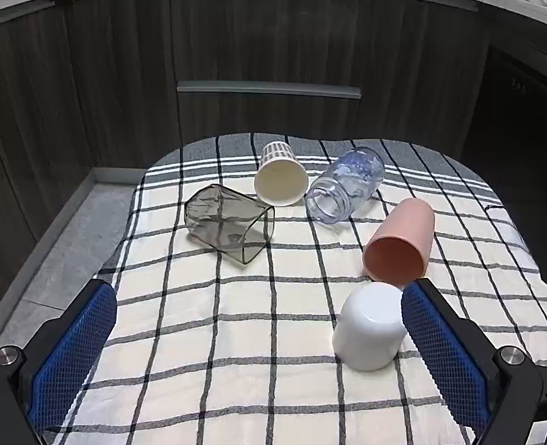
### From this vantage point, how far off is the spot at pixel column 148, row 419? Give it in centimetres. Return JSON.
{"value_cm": 25.6}

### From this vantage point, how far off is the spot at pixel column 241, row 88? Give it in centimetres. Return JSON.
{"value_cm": 103.4}

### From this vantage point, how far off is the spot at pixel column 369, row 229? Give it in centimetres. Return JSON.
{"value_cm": 46.2}

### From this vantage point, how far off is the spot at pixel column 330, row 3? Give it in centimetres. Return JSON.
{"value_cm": 84.8}

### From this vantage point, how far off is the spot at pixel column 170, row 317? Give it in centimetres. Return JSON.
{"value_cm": 34.4}

